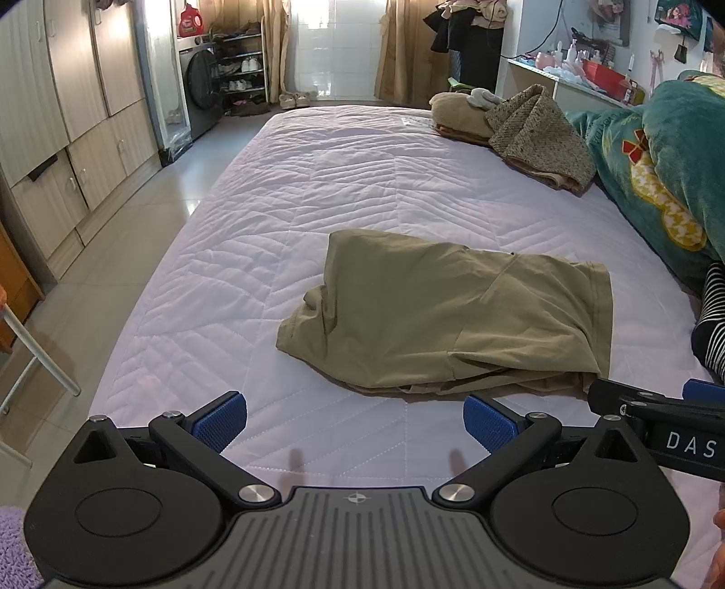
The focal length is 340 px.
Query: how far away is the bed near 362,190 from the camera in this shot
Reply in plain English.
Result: 46 cm.
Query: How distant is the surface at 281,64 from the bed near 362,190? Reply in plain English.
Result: Close to 283 cm.
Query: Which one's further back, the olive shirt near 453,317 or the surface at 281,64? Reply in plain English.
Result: My answer is the surface at 281,64.
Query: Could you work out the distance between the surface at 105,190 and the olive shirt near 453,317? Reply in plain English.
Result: About 183 cm apart.
